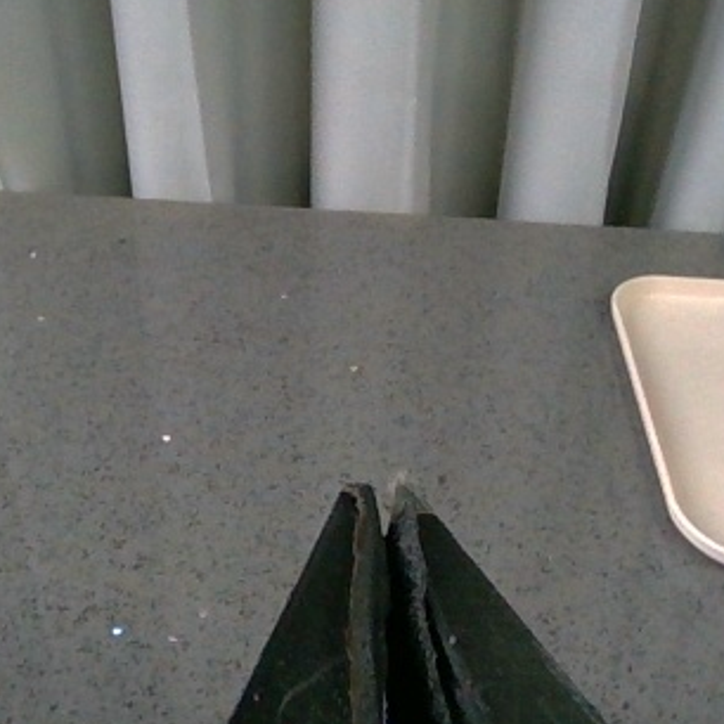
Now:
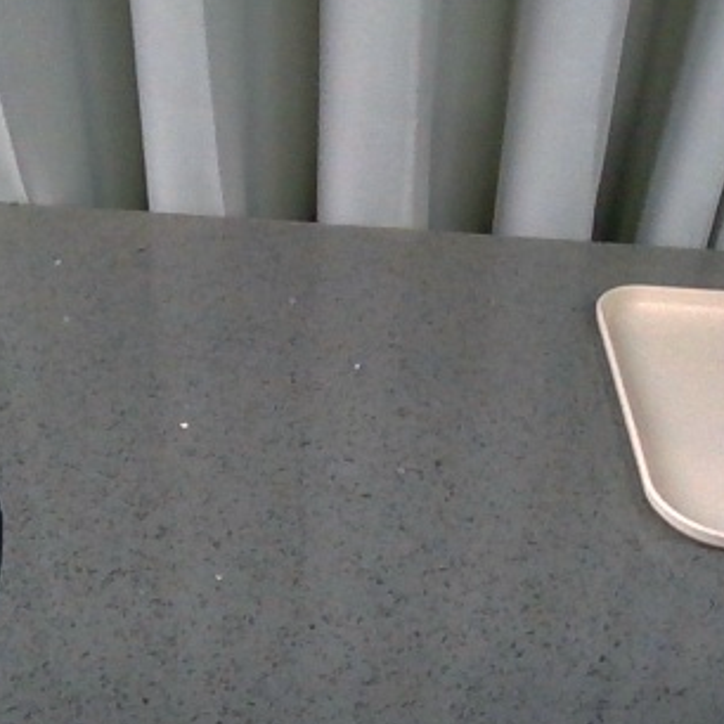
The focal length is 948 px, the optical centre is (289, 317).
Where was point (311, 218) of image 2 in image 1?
[304, 201]
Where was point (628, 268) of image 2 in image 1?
[643, 255]
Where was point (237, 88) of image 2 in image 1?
[223, 66]
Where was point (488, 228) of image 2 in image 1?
[493, 211]
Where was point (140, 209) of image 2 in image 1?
[122, 194]
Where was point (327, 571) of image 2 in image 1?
hidden
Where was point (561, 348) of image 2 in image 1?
[574, 347]
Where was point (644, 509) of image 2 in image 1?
[668, 530]
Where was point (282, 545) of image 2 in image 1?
[273, 576]
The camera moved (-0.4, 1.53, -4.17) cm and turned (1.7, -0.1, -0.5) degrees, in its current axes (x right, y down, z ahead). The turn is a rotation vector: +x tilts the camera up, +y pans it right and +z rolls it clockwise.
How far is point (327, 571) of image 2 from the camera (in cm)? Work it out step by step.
Same point in image 1: hidden, so can't triangulate
Depth by eye ≈ 41.4 cm
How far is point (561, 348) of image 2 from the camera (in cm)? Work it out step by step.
Same point in image 1: (574, 347)
Lens distortion: small
Without the rotation = (574, 347) rotated by (-1.7, 0.1, 0.5) degrees = (576, 378)
Disparity in y = 378 − 348 = 30 px
Pixels from centre = 378 − 317 = 61 px
Depth = (focal length × move down − pixels from centre × move ahead) ÷ disparity = (948 × 1.53 − 61 × (-4.17)) ÷ 30 = (1450.44 − (-254.37)) ÷ 30 = 1704.81 ÷ 30 = 56.8 cm
